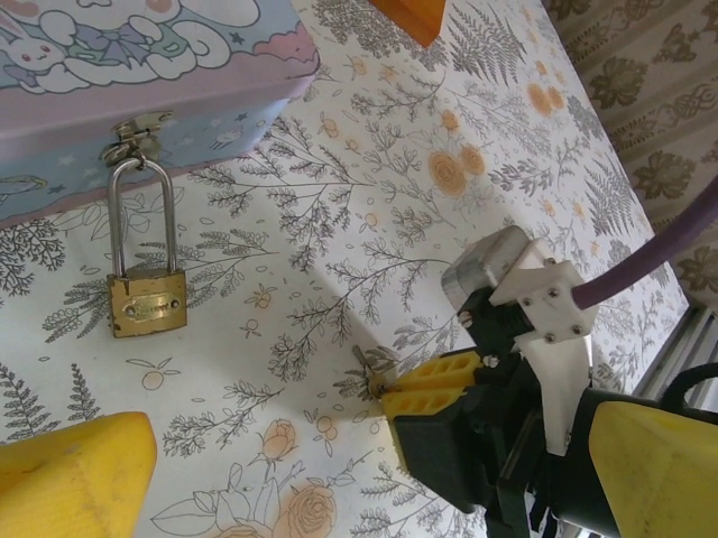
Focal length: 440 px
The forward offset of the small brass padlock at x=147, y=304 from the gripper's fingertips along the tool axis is 0.086 m.
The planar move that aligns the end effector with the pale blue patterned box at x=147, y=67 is 0.076 m to the left and 0.069 m up.
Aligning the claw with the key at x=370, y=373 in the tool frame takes 0.002 m to the right and 0.093 m down.
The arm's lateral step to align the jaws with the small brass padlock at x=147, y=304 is 0.091 m to the left.
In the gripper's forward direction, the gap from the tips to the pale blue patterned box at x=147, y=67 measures 0.095 m.
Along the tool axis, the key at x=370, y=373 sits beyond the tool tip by 0.132 m.
